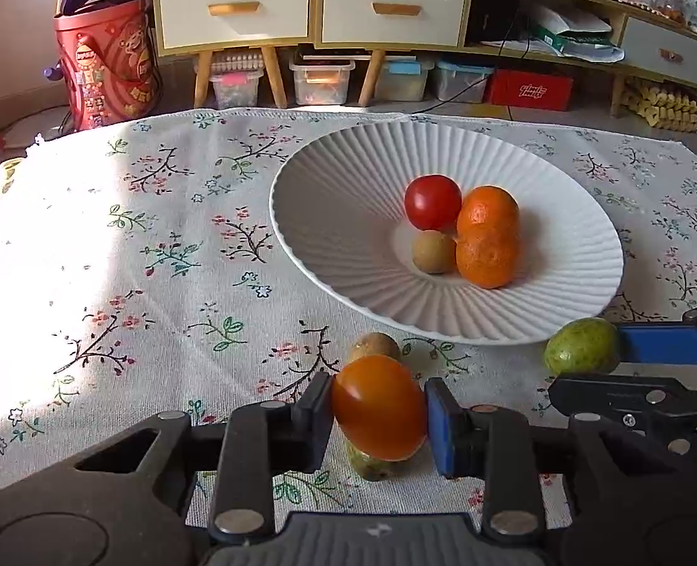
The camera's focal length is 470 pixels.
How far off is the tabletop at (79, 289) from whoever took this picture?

10 in

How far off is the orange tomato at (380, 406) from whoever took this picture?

5 in

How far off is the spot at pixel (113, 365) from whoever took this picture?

8 in

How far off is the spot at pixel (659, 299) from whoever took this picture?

11 in

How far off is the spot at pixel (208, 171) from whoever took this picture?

14 in

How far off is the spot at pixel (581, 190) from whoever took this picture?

11 in

